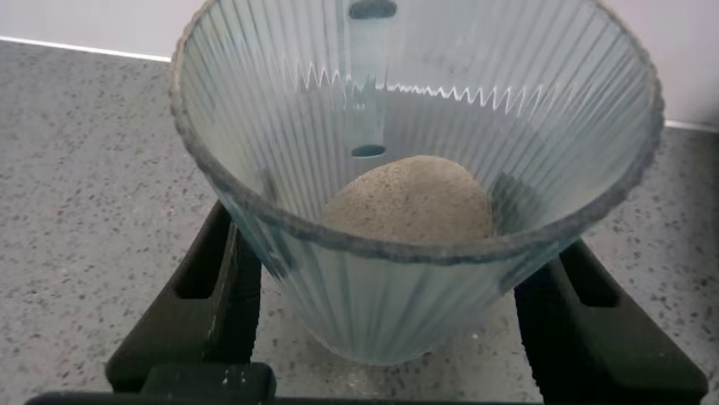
Euclidean pixel (86, 236)–pixel (72, 348) (centimeters):
7
deeper object, pixel (687, 380) vs pixel (76, 18):
pixel (76, 18)
pixel (591, 238) range from camera (centimeters):
20
d(pixel (591, 238), pixel (654, 212)) (centimeters):
4
